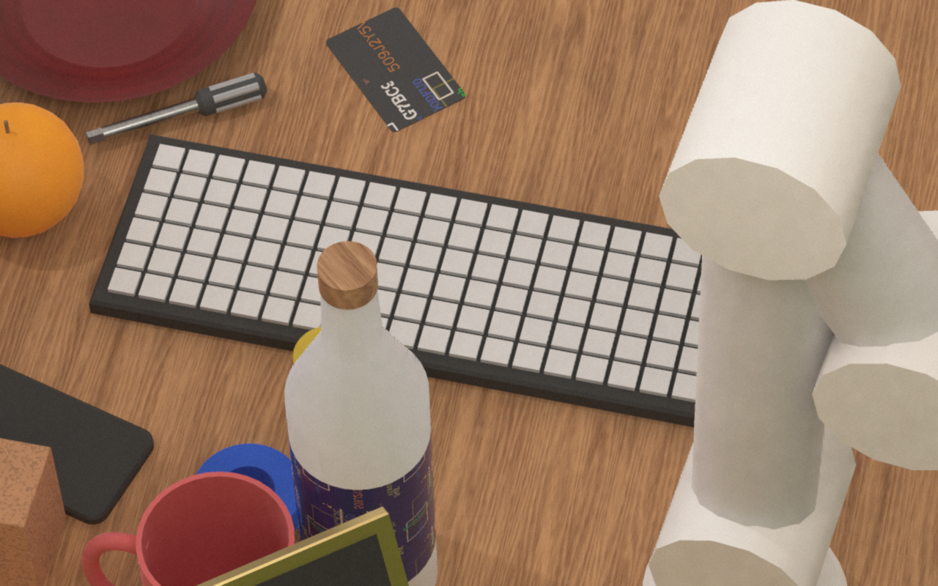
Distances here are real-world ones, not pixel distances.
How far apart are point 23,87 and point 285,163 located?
0.17m

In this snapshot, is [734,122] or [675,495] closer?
[734,122]

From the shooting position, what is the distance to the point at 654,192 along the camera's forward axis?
2126mm

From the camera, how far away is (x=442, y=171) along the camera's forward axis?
2.14m

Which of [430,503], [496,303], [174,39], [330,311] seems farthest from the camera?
[174,39]

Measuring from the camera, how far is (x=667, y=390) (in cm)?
202.3

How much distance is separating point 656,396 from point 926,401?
0.38m

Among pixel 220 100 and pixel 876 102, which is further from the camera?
pixel 220 100

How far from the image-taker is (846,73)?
61.57 inches

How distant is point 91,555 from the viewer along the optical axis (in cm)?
189.0

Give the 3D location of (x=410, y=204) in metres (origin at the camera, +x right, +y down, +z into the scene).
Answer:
(-0.036, -0.053, 2.102)

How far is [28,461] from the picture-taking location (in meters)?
1.93

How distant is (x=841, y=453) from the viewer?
6.074 feet

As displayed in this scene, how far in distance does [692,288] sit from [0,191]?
1.357ft

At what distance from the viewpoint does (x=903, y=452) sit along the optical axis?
5.582 ft

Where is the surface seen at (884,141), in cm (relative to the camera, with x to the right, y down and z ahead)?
(25.6, -9.3, 214.5)

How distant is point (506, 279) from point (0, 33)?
14.70 inches
